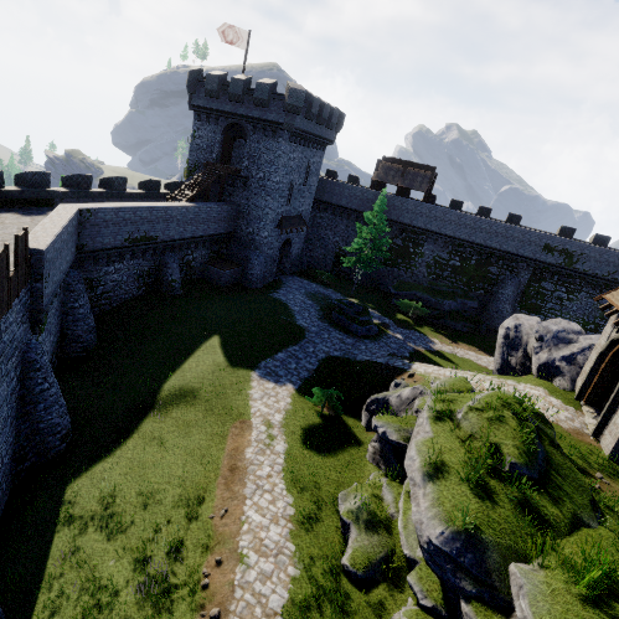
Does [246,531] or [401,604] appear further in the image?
[246,531]

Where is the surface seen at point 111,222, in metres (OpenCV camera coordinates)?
(-12.15, -5.33, 23.16)

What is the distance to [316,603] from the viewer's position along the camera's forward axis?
11831mm

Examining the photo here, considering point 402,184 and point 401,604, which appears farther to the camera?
point 402,184

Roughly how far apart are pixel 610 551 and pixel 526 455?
257 cm

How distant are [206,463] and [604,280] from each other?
129 feet

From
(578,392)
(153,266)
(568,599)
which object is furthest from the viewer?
(153,266)

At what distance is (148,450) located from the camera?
1762cm

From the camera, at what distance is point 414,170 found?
144ft

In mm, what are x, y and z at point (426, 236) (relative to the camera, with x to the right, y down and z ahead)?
(12458, -8034, 43562)

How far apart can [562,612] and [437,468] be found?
4.08 metres

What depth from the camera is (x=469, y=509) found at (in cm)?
1073

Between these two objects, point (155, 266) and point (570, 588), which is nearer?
point (570, 588)

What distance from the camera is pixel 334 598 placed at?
1224cm

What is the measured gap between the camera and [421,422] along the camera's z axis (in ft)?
48.8

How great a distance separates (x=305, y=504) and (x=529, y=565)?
7493 mm

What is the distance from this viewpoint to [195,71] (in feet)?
109

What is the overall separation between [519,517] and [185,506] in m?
10.9

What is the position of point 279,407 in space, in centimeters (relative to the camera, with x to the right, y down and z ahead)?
(-156, 487, 2017)

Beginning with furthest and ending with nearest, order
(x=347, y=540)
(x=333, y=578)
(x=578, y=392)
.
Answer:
(x=578, y=392)
(x=347, y=540)
(x=333, y=578)

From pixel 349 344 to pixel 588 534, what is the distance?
18.3 metres

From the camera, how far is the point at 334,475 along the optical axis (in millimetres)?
16785

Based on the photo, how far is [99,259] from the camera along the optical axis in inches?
946
